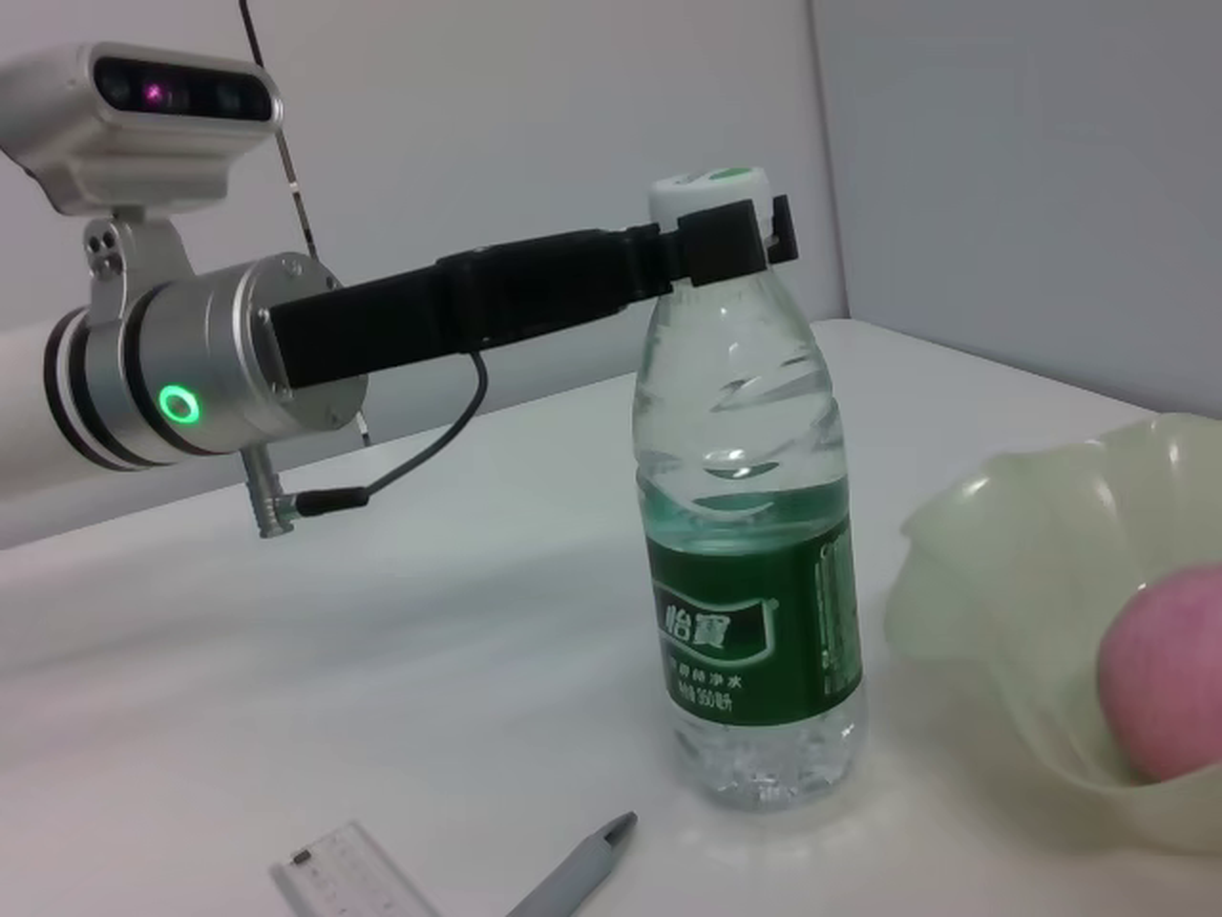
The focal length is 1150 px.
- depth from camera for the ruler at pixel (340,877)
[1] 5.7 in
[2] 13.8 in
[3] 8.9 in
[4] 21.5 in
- 2
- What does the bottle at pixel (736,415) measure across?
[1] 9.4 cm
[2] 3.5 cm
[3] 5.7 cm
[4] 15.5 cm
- 3
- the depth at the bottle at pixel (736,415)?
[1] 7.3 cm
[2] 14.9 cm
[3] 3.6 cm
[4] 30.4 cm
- 4
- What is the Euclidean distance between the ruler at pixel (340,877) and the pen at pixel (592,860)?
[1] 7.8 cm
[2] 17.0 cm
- 1
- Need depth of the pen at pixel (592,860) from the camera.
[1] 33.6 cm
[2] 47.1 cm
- 1
